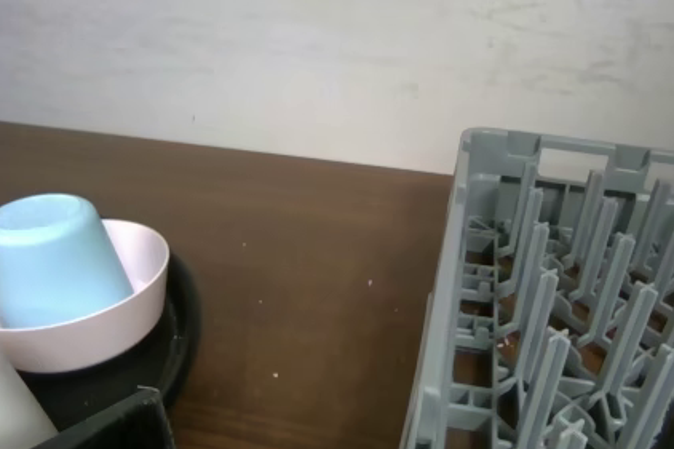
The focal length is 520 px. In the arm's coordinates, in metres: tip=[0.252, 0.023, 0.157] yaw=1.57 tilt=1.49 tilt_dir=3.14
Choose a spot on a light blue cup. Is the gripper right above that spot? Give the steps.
Light blue cup: pixel (58, 278)
Spot straight below the gripper: below the picture
Error right in the picture ≈ -0.191 m
Error up in the picture ≈ 0.167 m
Picture right, in the arm's axes = (cos(yaw), sin(yaw)) = (cos(1.57), sin(1.57)) = (0.001, 1.000)
Picture up, in the arm's axes = (-sin(yaw), cos(yaw)) = (-1.000, 0.001)
Move = error right × picture right + error up × picture up = -0.191 × (0.001, 1.000) + 0.167 × (-1.000, 0.001) = (-0.167, -0.191) m
New position = tip + move = (0.252, 0.023) + (-0.167, -0.191) = (0.085, -0.168) m
Length of the move = √((-0.167)² + (-0.191)²) = 0.254 m
Lined up (within 0.02 m)? 0.254 ≥ 0.02, so no
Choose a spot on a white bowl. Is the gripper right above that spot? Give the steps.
White bowl: pixel (69, 345)
Spot straight below the gripper: below the picture
Error right in the picture ≈ -0.179 m
Error up in the picture ≈ 0.145 m
Picture right, in the arm's axes = (cos(yaw), sin(yaw)) = (cos(1.57), sin(1.57)) = (0.001, 1.000)
Picture up, in the arm's axes = (-sin(yaw), cos(yaw)) = (-1.000, 0.001)
Move = error right × picture right + error up × picture up = -0.179 × (0.001, 1.000) + 0.145 × (-1.000, 0.001) = (-0.145, -0.179) m
New position = tip + move = (0.252, 0.023) + (-0.145, -0.179) = (0.107, -0.156) m
Length of the move = √((-0.145)² + (-0.179)²) = 0.230 m
Lined up (within 0.02 m)? 0.230 ≥ 0.02, so no
